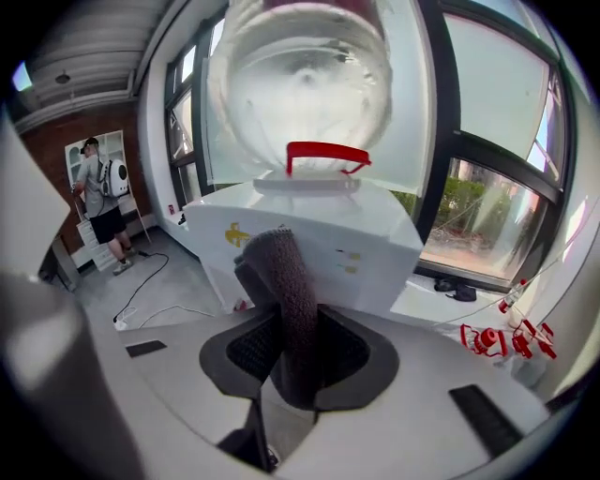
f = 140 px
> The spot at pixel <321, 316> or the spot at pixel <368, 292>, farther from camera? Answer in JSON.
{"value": "spot at pixel <368, 292>"}
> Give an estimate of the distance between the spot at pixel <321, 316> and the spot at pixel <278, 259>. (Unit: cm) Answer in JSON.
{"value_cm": 5.0}
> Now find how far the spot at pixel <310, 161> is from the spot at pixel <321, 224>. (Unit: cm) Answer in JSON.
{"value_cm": 10.1}
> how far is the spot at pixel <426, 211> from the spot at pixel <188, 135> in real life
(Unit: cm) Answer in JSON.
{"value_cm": 213.9}
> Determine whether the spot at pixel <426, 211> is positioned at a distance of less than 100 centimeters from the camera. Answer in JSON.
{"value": true}
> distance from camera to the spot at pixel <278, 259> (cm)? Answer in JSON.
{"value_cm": 9.6}
